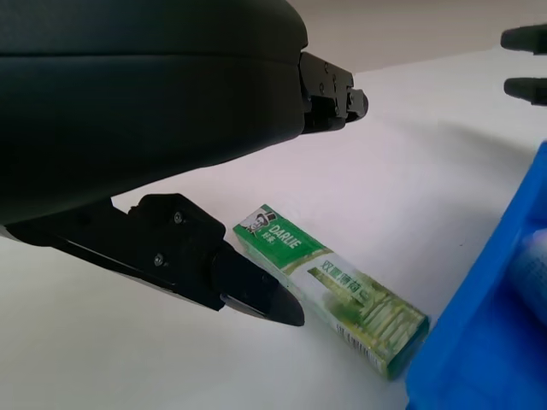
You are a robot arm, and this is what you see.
Q1. I'm wondering how far the toothpaste box located at (341, 291) is from the spot at pixel (401, 336). In mm, please. If something is missing from the image, reply "NOT_FOUND".
A1. 36

